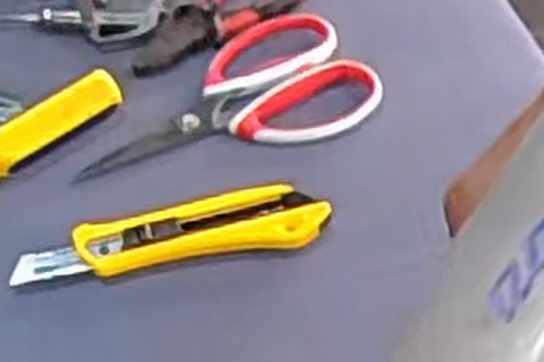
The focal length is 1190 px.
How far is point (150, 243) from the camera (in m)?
0.64
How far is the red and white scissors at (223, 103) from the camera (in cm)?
70.6
